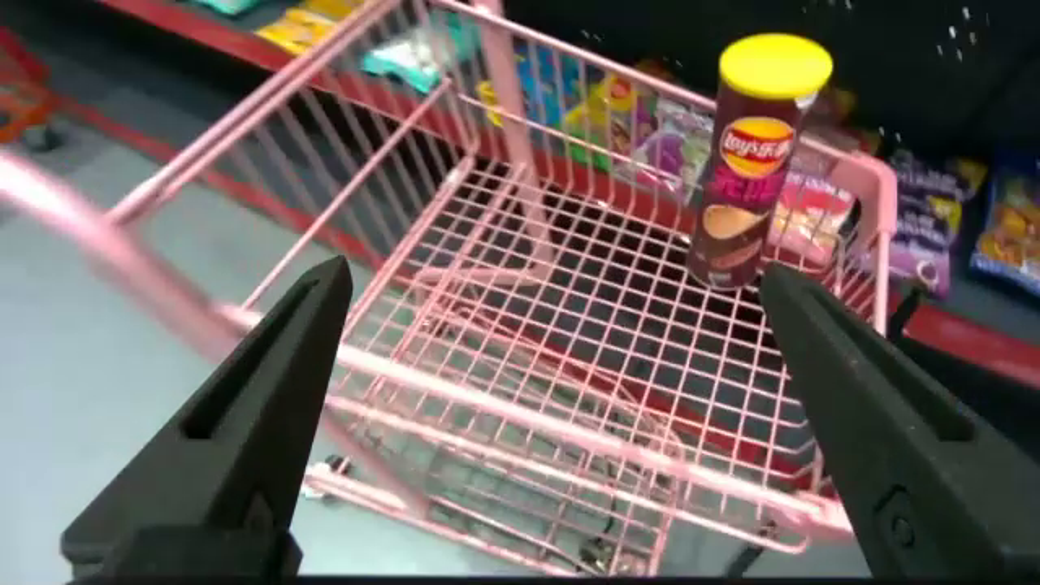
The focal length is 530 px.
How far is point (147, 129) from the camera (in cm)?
131.9
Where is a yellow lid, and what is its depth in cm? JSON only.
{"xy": [774, 69], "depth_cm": 35.6}
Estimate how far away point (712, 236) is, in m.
0.458
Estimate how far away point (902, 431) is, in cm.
7.9
